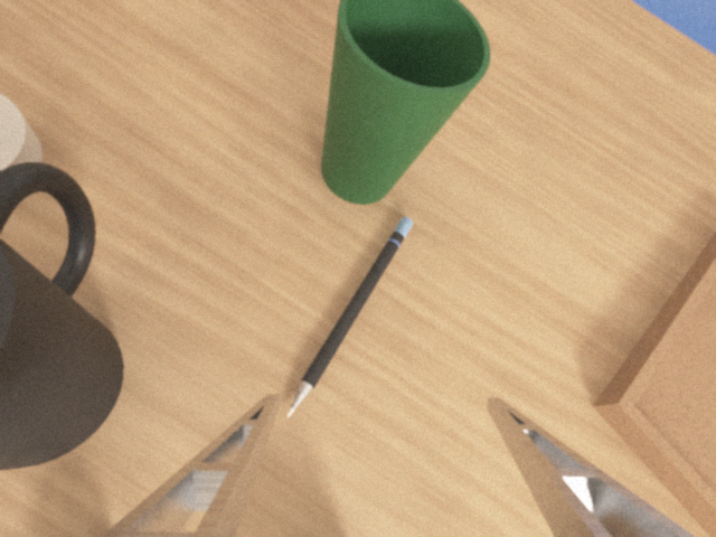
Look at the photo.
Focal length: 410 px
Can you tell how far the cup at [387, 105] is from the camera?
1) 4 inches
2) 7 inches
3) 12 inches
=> 2
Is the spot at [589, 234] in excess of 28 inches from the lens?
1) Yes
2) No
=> 2
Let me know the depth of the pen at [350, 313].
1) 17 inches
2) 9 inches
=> 2
